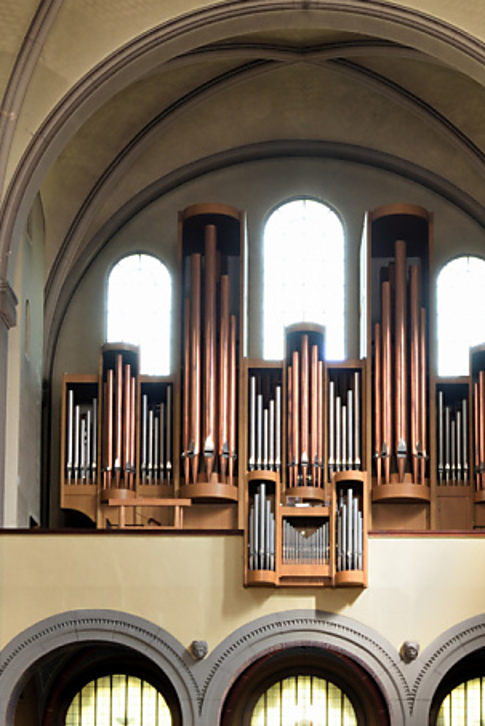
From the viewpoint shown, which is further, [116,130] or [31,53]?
[116,130]

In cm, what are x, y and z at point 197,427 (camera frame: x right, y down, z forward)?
(-63, 91, 2577)

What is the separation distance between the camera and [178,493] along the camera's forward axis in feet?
84.5

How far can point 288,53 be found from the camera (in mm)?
26815

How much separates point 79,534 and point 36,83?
5.64 m

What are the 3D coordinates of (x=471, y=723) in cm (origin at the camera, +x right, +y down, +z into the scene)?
(339, 534, 2714)

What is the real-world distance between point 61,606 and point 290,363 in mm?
5071

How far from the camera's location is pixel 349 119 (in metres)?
28.2

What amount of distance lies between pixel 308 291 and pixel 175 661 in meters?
7.43

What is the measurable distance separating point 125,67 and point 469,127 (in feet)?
23.7

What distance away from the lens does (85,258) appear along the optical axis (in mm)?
28396

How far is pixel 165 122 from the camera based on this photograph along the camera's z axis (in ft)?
90.3

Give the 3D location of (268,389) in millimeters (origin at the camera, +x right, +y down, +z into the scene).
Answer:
(367, 376, 26114)

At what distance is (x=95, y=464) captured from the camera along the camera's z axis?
2627 centimetres

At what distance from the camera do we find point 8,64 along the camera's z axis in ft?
68.8

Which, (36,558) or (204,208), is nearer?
(36,558)

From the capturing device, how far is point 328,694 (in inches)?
1064

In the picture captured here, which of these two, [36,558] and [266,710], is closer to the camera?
[36,558]

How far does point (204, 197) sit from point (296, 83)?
2.41 metres

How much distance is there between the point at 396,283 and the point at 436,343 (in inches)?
58.8

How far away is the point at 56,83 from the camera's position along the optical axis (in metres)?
21.6
